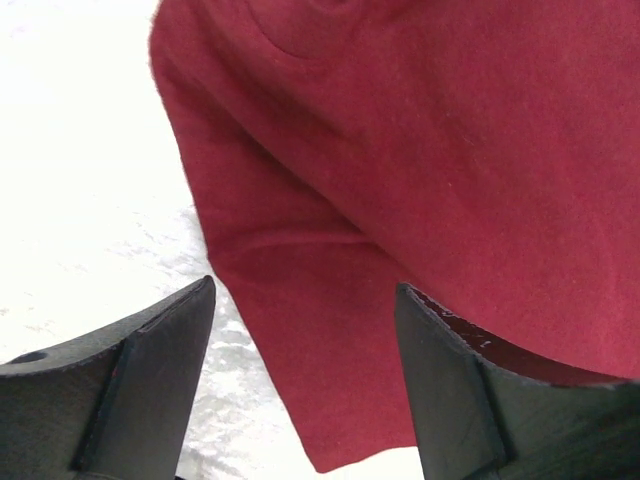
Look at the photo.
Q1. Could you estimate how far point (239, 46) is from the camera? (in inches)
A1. 6.2 in.

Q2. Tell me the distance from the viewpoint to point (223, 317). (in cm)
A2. 21.4 cm.

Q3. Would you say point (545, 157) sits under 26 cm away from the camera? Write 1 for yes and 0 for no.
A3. 1

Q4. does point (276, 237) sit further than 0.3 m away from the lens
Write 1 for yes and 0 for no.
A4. 0

